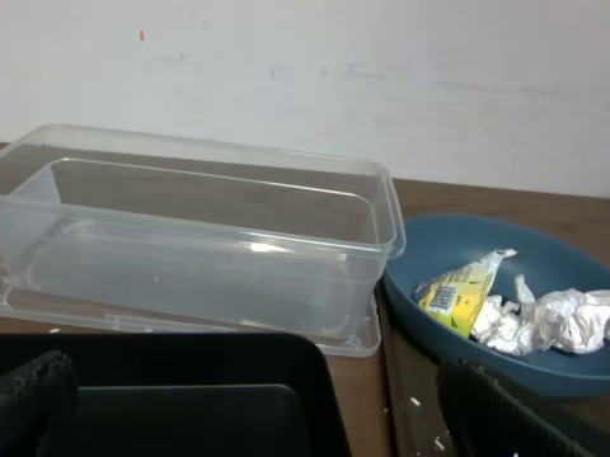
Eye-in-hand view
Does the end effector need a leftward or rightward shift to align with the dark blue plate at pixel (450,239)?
right
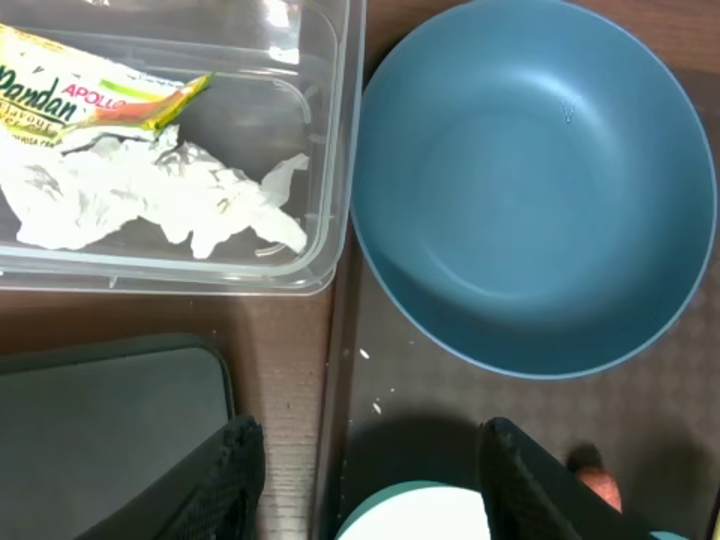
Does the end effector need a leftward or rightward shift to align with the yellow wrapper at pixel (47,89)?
left
